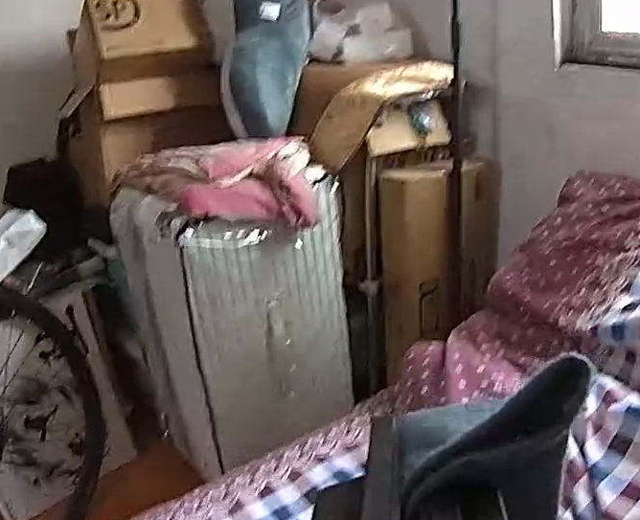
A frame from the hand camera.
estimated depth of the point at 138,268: 1175 mm
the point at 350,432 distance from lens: 823 mm
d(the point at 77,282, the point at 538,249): 1093 mm
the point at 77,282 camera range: 1415 mm
